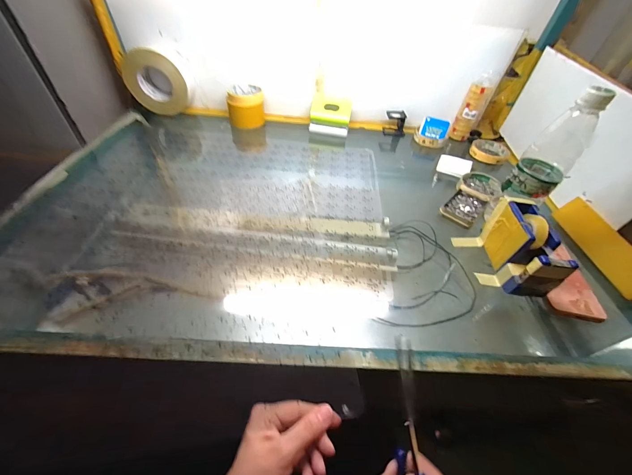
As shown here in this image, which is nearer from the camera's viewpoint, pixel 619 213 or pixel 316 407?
pixel 316 407

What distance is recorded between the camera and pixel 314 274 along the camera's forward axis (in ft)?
1.262

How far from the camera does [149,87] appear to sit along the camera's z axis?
66.2 cm

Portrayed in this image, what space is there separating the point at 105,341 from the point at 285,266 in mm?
224

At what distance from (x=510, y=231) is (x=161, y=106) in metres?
0.792

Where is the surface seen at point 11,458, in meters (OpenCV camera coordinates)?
(-0.895, 0.649, 0.789)

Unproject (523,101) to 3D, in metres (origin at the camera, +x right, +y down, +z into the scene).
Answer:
(0.522, -0.341, 0.677)

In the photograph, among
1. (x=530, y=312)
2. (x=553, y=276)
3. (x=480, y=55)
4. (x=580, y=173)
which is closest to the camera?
(x=553, y=276)

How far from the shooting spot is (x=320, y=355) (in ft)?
1.012

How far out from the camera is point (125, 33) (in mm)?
610

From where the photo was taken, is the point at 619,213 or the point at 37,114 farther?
the point at 37,114

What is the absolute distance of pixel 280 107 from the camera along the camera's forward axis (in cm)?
73.3

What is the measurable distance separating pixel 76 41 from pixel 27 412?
1.089 m

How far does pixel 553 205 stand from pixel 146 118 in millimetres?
999

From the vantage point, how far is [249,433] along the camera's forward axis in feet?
0.847

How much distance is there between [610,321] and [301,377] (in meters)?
0.523

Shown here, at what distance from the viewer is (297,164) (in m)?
0.584

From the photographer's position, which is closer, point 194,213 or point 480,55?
point 194,213

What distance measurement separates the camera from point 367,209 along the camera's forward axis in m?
0.495

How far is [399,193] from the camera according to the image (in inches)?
30.93

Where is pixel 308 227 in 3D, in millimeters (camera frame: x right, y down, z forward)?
(-12, -16, 449)

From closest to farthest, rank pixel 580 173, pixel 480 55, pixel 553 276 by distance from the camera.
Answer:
pixel 553 276 < pixel 580 173 < pixel 480 55

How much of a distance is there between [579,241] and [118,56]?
3.387 feet
